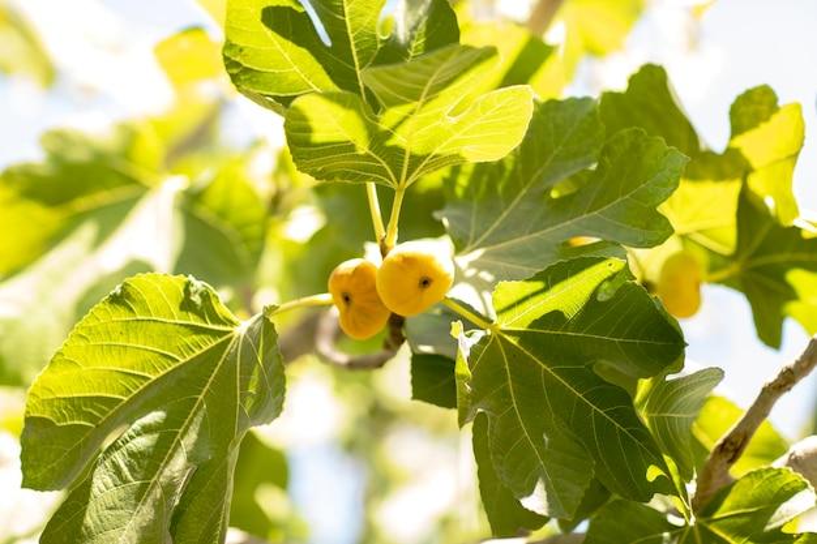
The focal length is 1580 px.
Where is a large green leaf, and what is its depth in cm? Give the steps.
Position in the image: (568, 388)
Edge pixels: (563, 515), (578, 260)
Size in pixels = √((578 − 563)² + (515 − 260)²) = 255 px
True size ≈ 12.3 cm
Depth = focal length × true size ÷ size in pixels = 1580 × 12.3 ÷ 255 = 76.2 cm
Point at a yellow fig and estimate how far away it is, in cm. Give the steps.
Position in the image: (358, 299)
Edge pixels: (347, 261), (368, 337)
Size in pixels = √((368 − 347)² + (337 − 261)²) = 79 px
True size ≈ 3.9 cm
Depth = focal length × true size ÷ size in pixels = 1580 × 3.9 ÷ 79 = 78.0 cm
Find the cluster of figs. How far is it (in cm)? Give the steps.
Position in the image: (390, 286)
Edge pixels: (338, 308), (452, 260)
Size in pixels = √((452 − 338)² + (308 − 260)²) = 124 px
True size ≈ 5.9 cm
Depth = focal length × true size ÷ size in pixels = 1580 × 5.9 ÷ 124 = 75.2 cm
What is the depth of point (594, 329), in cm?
75.8
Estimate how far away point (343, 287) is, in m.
0.777
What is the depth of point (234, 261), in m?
1.147
